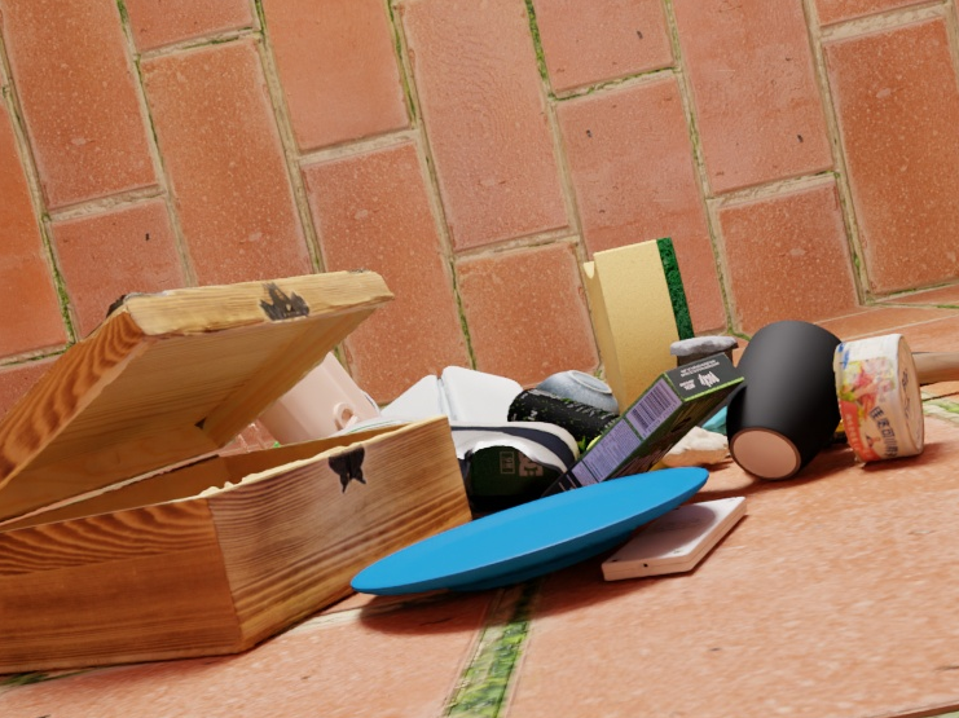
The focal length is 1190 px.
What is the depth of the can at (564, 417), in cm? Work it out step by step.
Opposite edges: (510, 403), (600, 434)
Actual size ≈ 8.7 cm
Size in pixels = sqrt((600 - 510)^2 + (434 - 403)^2) = 95 px
Depth = focal length * actual size / size in pixels = 1190 * 8.7 / 95 = 109.0 cm
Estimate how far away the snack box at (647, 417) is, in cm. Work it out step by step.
Opposite edges: (562, 491), (723, 354)
Actual size ≈ 15.1 cm
Size in pixels = sqrt((723 - 562)^2 + (491 - 354)^2) = 211 px
Depth = focal length * actual size / size in pixels = 1190 * 15.1 / 211 = 85.2 cm
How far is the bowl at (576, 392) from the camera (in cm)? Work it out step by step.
Opposite edges: (534, 387), (619, 412)
Actual size ≈ 9.0 cm
Size in pixels = sqrt((619 - 534)^2 + (412 - 387)^2) = 89 px
Depth = focal length * actual size / size in pixels = 1190 * 9.0 / 89 = 120.3 cm
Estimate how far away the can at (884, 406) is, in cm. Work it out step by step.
Opposite edges: (871, 336), (887, 459)
Actual size ≈ 8.6 cm
Size in pixels = sqrt((887 - 871)^2 + (459 - 336)^2) = 124 px
Depth = focal length * actual size / size in pixels = 1190 * 8.6 / 124 = 82.5 cm
